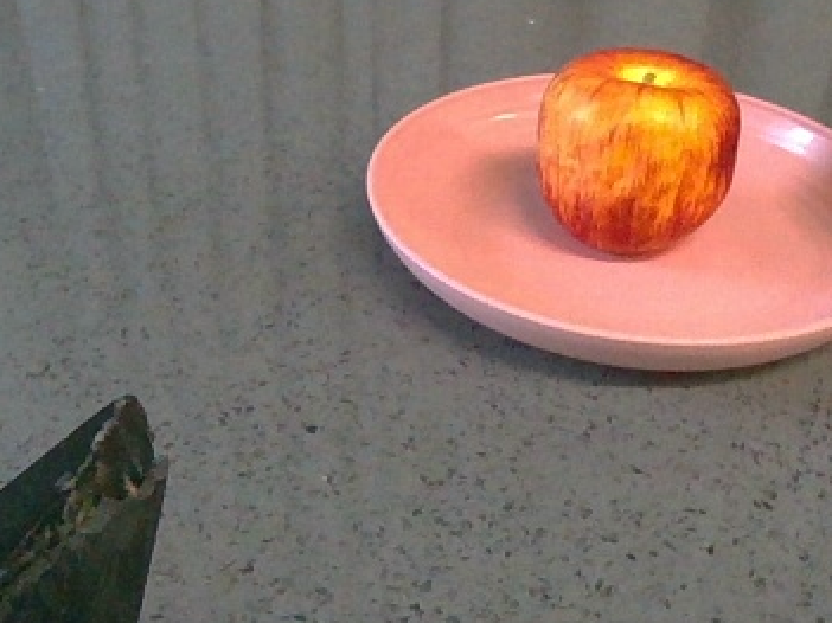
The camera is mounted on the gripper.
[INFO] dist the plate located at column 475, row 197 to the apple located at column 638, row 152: 8.5 centimeters.
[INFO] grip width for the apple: 6.6 centimeters.
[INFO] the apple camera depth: 30.2 centimeters.
